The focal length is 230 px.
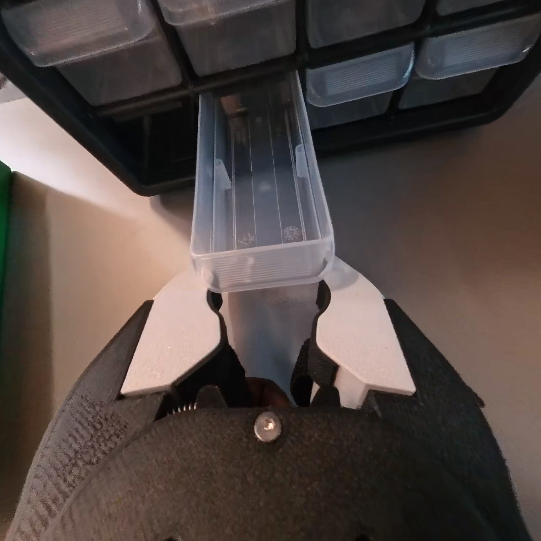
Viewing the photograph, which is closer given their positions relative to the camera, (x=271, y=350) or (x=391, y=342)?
(x=391, y=342)

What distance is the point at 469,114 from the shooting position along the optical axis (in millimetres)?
146

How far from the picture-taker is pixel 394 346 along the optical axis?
7.1 centimetres

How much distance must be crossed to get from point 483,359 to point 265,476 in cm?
13.7

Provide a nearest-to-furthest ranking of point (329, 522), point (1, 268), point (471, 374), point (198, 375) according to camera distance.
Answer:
point (329, 522) < point (198, 375) < point (471, 374) < point (1, 268)

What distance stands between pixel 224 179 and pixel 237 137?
0.041 metres

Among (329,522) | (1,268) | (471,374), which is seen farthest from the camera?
(1,268)

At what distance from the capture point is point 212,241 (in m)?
0.104

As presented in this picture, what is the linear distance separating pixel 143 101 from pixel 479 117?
8.04 inches

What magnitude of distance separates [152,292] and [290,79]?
0.513ft

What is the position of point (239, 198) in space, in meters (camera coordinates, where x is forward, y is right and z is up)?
(0.133, -0.018, 0.042)

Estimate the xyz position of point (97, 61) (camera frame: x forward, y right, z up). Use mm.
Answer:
(102, -78, 94)

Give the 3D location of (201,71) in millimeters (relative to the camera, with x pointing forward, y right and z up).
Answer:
(113, -35, 100)

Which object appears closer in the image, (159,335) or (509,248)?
(159,335)

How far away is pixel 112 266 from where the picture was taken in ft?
0.560

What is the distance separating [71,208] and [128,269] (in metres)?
0.087

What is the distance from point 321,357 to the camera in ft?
0.228

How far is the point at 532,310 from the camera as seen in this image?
123 mm

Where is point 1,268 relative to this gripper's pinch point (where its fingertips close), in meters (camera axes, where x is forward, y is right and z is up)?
(0.038, -0.214, -0.008)

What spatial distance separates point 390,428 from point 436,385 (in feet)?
0.072

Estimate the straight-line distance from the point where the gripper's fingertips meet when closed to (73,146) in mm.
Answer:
231

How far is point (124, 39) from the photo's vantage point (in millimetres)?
89

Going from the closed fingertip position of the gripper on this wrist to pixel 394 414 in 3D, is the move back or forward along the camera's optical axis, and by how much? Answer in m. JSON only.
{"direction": "back", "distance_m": 0.089}

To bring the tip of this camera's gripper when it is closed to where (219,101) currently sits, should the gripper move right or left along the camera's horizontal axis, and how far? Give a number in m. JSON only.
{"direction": "left", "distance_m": 0.030}

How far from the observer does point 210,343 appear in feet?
0.238

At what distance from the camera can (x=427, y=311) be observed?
13.1 cm
